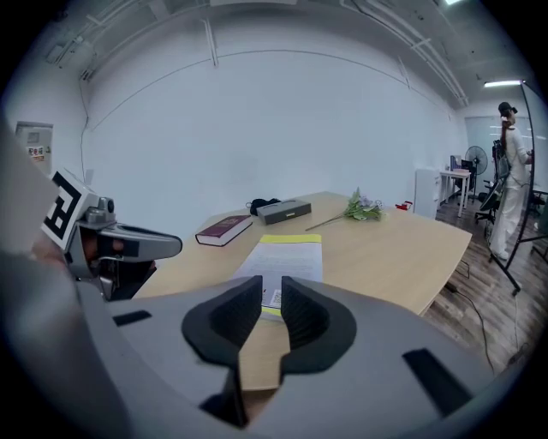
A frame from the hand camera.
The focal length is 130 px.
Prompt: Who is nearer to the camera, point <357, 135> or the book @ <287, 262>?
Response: The book @ <287, 262>

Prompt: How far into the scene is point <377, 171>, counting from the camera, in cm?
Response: Approximately 115 centimeters

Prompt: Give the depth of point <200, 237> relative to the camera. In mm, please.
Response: Approximately 495 millimeters

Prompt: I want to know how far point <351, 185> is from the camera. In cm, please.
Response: Approximately 114 centimeters

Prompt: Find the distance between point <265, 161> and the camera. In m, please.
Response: Approximately 0.96 meters

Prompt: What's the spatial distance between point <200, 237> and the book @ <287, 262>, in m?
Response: Approximately 0.40 meters

